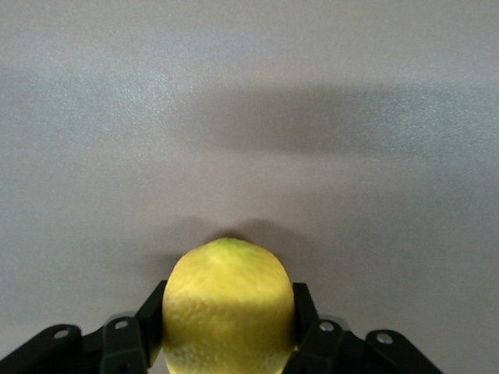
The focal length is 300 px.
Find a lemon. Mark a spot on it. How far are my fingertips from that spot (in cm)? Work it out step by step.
Where the fingertips would meet: at (233, 304), depth ≈ 16.4 cm
Lemon: at (229, 304), depth ≈ 11.8 cm
Ahead = object depth − fingertip depth = 11.8 − 16.4 = -4.6 cm
Right of the fingertips ≈ 0.2 cm
Down from the fingertips ≈ -1.8 cm
Straight-line distance = √(ahead² + right² + down²) = √((-4.6)² + 0.2² + (-1.8)²) = 4.9 cm
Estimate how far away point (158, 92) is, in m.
0.15
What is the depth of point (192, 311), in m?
0.12
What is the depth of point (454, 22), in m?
0.14
